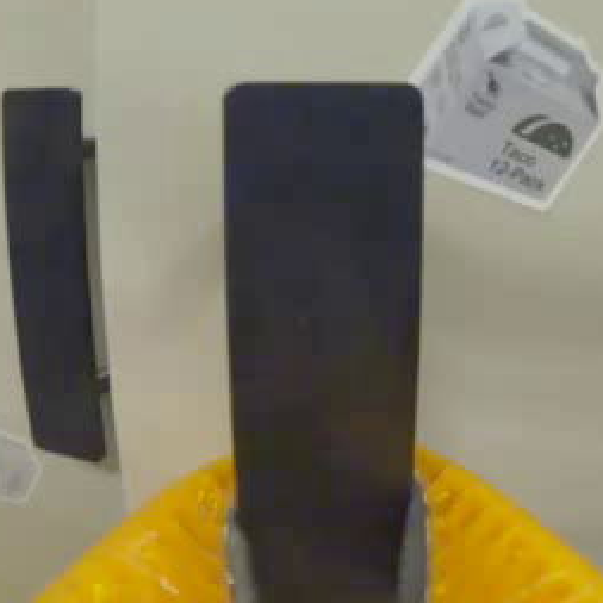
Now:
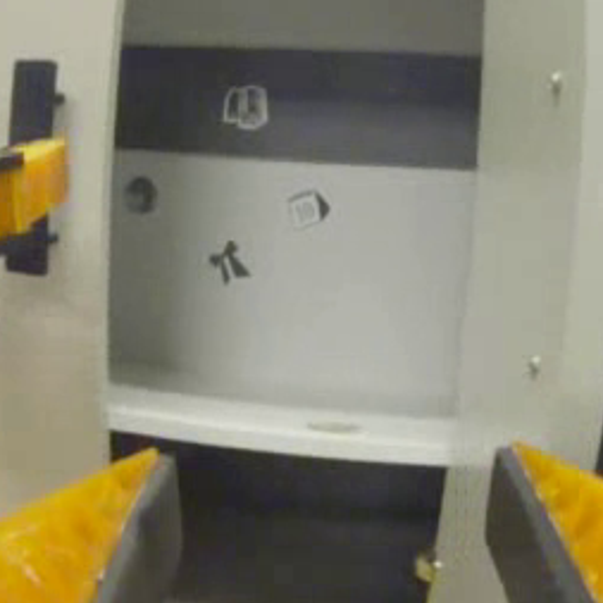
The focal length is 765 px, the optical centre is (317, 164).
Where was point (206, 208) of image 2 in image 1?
hidden
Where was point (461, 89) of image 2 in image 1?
out of view
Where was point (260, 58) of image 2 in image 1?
hidden
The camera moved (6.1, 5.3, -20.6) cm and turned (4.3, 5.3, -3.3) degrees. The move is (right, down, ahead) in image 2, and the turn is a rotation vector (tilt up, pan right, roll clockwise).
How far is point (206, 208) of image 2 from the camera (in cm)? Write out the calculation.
Match in image 1: hidden, so can't triangulate
Estimated depth: about 78.1 cm
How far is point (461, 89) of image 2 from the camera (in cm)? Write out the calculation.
Match in image 1: out of view, so can't triangulate
Estimated depth: about 74.4 cm
